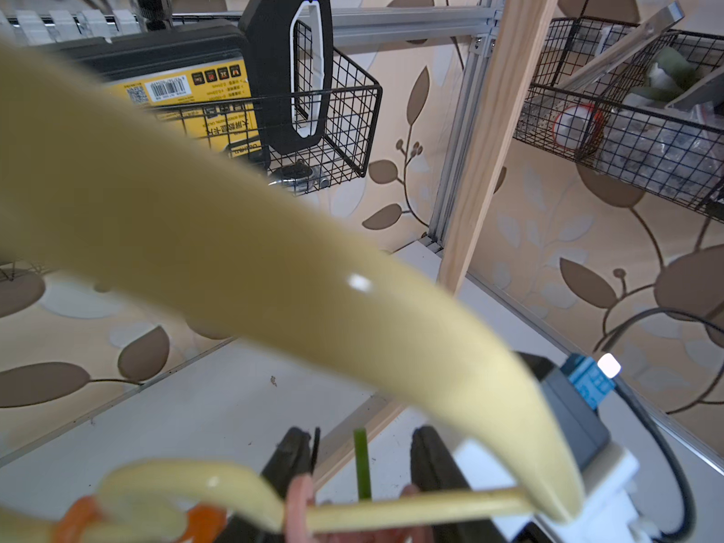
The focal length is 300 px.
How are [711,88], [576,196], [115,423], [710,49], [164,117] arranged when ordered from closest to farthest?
[164,117], [711,88], [710,49], [115,423], [576,196]

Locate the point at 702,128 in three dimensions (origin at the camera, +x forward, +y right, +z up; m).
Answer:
(0.254, 0.289, 0.113)

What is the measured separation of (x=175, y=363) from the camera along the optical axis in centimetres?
50.7

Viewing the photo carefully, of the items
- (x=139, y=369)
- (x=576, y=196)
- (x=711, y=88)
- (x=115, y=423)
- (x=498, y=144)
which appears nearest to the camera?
(x=498, y=144)

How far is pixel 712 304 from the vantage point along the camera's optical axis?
1.415 ft

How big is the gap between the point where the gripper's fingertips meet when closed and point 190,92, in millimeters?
195

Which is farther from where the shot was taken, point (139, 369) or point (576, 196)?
point (576, 196)

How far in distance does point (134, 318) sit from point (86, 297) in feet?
0.213

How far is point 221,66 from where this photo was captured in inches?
6.93

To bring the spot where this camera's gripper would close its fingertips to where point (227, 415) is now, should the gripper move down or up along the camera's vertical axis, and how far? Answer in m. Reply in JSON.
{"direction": "down", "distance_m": 0.149}

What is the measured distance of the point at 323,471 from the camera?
390mm

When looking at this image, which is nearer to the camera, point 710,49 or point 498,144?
point 498,144

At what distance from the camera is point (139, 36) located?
0.157 meters

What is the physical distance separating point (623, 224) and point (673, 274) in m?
0.096

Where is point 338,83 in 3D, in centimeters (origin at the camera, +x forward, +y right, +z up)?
(29.5, -2.2, 17.2)

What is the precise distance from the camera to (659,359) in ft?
1.665

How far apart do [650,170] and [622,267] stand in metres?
0.260

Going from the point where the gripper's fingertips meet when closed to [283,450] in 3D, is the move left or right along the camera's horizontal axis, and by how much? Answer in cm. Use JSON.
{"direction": "left", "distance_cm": 2.2}

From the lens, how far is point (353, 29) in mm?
385

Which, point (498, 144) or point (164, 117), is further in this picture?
point (498, 144)

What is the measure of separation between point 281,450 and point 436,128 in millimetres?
626

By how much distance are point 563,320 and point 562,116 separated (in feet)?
1.313

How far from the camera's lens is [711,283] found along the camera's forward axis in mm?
425

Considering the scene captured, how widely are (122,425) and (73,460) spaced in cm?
6.0

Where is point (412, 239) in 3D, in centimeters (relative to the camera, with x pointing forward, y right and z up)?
(75.5, 12.8, 7.5)

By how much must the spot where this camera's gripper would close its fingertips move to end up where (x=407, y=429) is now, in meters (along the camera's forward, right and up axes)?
(0.347, 0.067, -0.165)

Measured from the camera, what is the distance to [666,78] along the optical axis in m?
0.330
